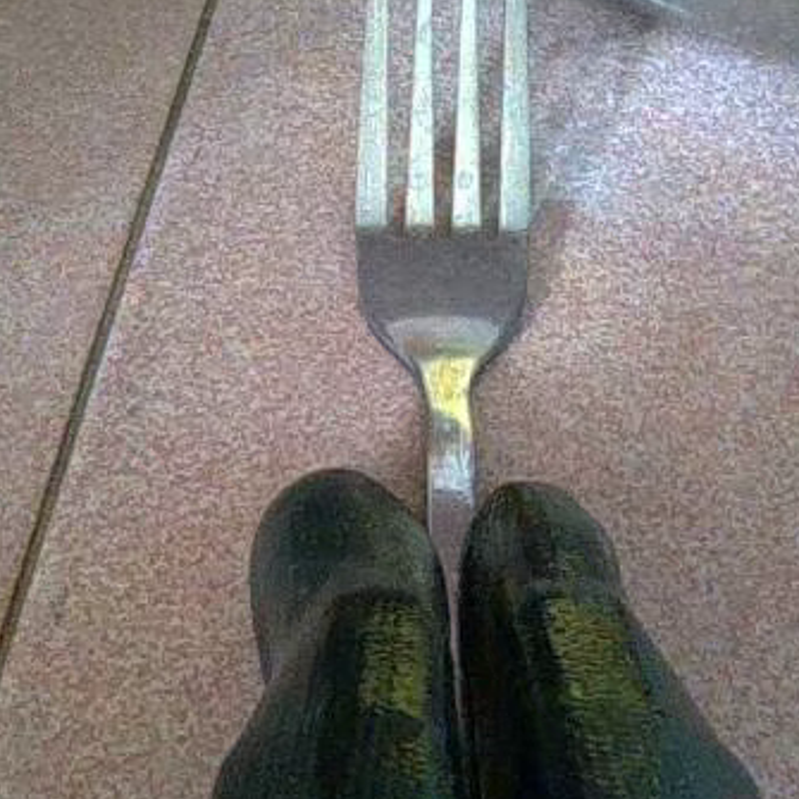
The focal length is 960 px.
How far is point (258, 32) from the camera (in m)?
0.145
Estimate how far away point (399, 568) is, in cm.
8.8
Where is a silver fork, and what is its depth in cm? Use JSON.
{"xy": [440, 292], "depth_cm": 12.5}
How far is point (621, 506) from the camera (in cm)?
11.1
